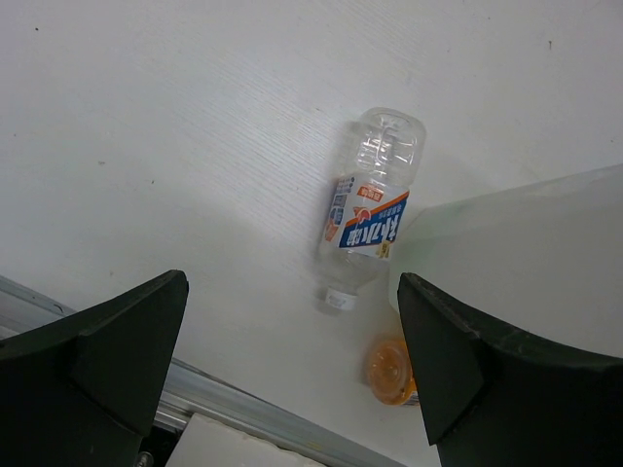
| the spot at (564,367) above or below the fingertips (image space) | below |
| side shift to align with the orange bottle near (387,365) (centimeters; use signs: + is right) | 9.1 |
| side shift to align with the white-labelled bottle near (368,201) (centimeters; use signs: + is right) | 6.3 |
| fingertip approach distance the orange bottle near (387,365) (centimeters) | 6.5 |
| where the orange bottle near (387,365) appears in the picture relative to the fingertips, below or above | below |
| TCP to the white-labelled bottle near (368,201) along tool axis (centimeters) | 16.4 |
